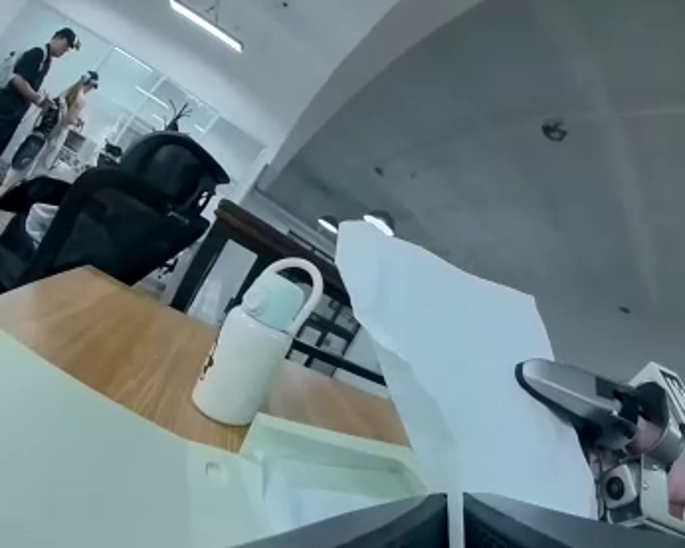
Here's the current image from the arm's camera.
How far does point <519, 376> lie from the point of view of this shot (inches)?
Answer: It's 6.9 in away.
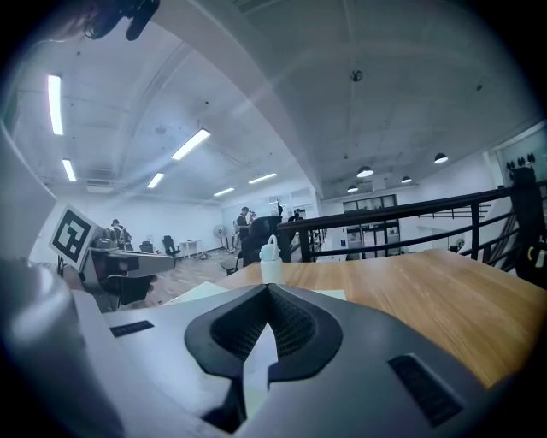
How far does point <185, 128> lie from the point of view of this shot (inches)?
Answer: It's 88.8 in away.
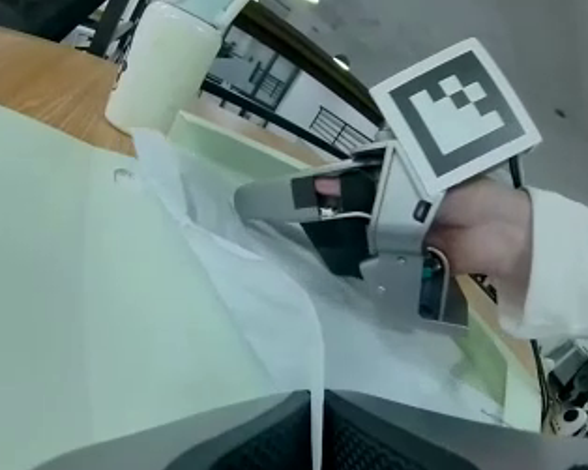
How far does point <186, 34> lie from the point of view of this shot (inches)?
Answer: It's 8.9 in away.
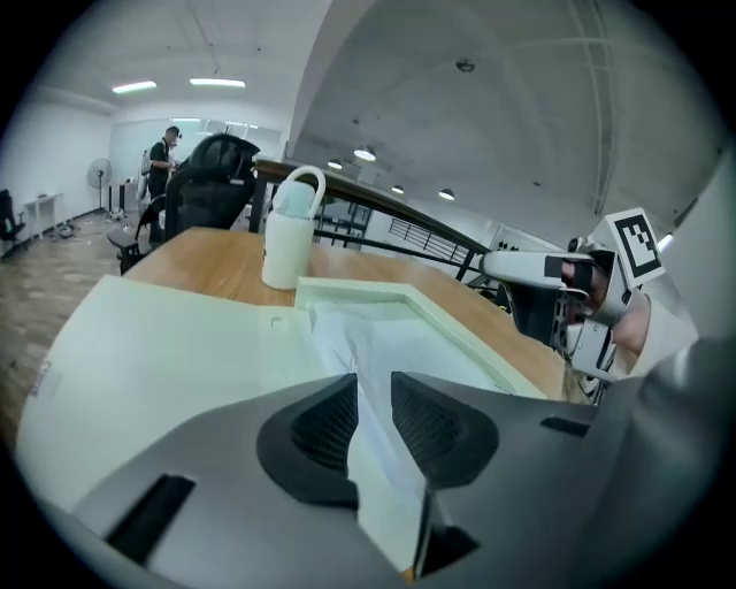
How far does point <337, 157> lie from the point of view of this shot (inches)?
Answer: It's 184.1 in away.
